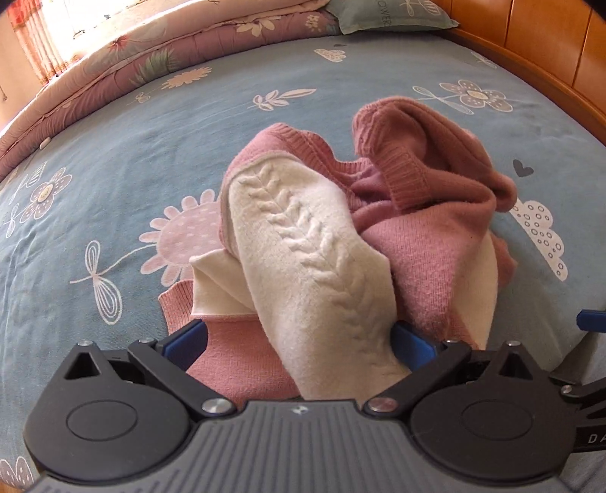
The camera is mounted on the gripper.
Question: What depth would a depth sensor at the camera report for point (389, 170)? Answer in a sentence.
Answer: It's roughly 15.3 cm from the lens.

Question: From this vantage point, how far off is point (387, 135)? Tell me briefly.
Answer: 15.0 cm, roughly.

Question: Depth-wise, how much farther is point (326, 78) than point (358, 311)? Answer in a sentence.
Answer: It's 35.8 cm farther away.

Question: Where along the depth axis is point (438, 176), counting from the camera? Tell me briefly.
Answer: Somewhere near 14.6 cm.

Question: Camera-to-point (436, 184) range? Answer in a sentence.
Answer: Its depth is about 14.6 cm.

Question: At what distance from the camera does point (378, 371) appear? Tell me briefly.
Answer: Depth: 13.2 cm.

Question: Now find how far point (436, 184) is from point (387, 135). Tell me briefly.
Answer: Best guess: 4.1 cm.

